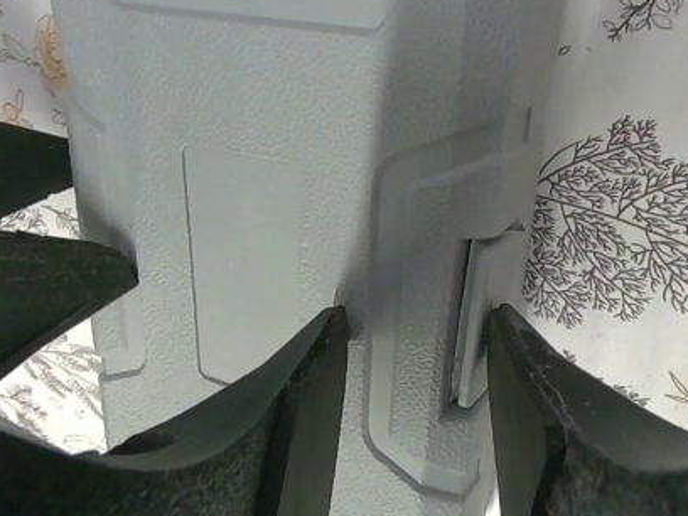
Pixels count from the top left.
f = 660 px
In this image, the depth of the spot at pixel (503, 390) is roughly 12 cm.
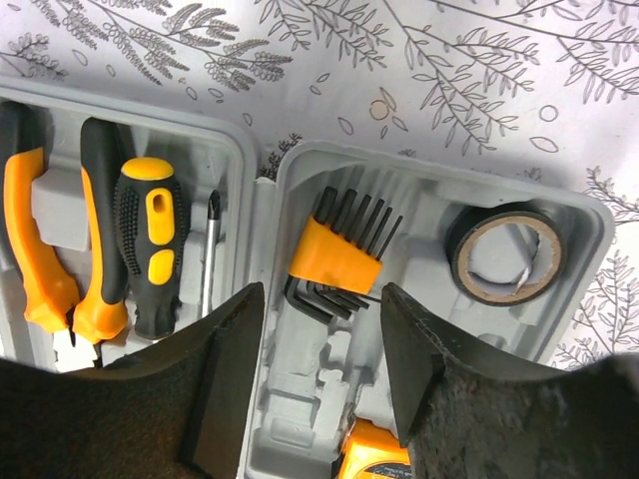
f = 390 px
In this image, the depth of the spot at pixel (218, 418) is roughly 9 cm.
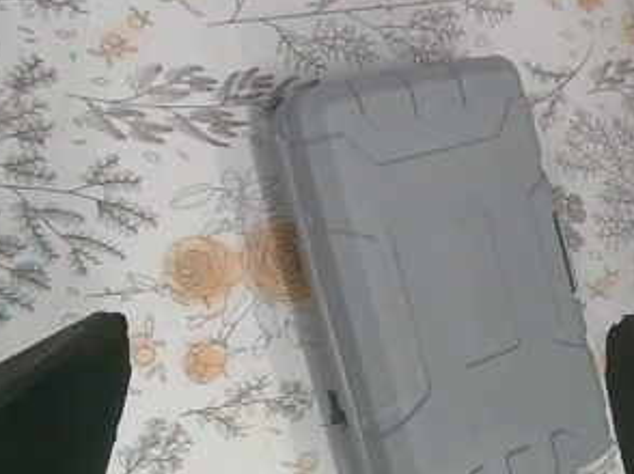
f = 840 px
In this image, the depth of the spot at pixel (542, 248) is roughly 38 cm.
